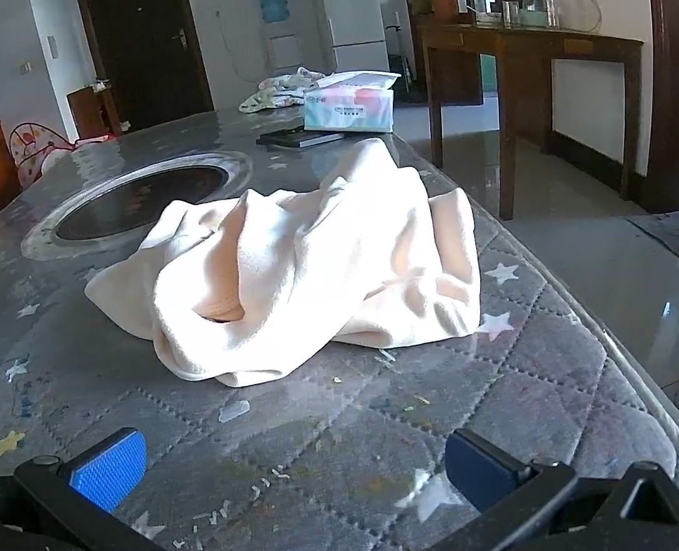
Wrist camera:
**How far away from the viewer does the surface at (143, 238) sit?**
approximately 0.4 m

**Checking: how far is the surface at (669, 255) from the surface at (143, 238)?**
approximately 1.8 m

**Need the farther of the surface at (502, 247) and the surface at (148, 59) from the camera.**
the surface at (148, 59)

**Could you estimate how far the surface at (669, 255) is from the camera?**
approximately 1.5 m

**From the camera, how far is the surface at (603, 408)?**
approximately 0.2 m

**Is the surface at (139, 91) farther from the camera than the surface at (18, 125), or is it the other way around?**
the surface at (139, 91)

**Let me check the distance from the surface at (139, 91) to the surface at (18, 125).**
approximately 1.3 m

